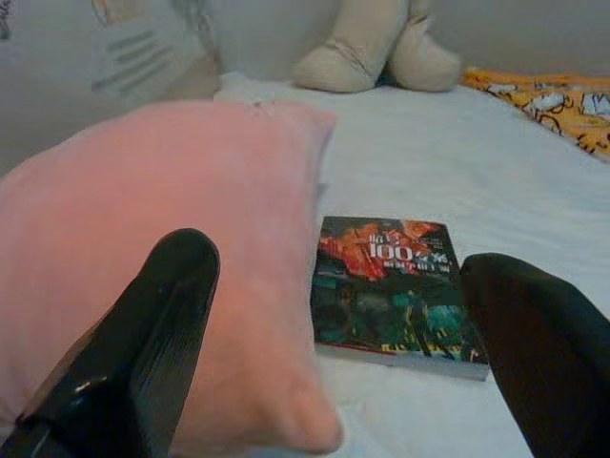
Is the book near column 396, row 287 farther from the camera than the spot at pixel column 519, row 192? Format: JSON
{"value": false}
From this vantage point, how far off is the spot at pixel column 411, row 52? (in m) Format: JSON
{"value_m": 1.037}
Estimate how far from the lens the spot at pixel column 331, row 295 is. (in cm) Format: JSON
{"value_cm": 33.7}
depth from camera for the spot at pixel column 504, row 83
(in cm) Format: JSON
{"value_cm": 112.6}
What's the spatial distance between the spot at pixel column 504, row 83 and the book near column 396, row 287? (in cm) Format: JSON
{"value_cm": 104.0}
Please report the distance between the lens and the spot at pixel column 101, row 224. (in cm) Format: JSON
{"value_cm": 19.9}
